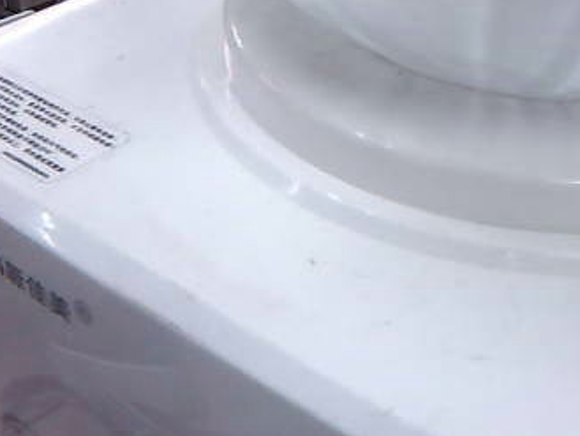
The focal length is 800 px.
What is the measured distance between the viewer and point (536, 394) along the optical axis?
0.163m

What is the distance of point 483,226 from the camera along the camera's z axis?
0.657 ft

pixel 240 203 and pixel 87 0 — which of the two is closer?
pixel 240 203

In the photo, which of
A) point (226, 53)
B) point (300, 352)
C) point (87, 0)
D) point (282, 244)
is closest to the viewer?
point (300, 352)

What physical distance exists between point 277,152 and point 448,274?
0.063 m

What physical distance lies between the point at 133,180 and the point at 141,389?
0.053 m

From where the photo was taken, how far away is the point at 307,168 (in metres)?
0.218

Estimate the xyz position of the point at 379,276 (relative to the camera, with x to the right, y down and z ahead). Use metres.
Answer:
(0.021, 0.014, 0.189)

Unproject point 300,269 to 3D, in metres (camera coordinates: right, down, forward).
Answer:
(0.003, 0.012, 0.192)

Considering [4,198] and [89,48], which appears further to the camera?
[89,48]

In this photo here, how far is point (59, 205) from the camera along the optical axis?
0.212 metres

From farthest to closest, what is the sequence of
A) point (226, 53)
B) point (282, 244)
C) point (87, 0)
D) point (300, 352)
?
point (87, 0)
point (226, 53)
point (282, 244)
point (300, 352)

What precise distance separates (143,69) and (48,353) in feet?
0.300

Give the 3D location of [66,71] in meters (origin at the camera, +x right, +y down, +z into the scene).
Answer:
(-0.070, -0.047, 0.262)

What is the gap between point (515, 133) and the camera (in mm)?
204

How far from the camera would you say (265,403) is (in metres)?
0.174

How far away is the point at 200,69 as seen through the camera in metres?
0.260

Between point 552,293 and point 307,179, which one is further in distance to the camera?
point 307,179

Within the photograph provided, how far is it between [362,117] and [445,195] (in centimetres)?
3.1

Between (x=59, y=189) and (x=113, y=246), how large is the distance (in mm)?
28

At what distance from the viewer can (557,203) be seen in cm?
19.4

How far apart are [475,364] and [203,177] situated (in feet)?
0.297

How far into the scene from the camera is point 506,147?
20.1 cm
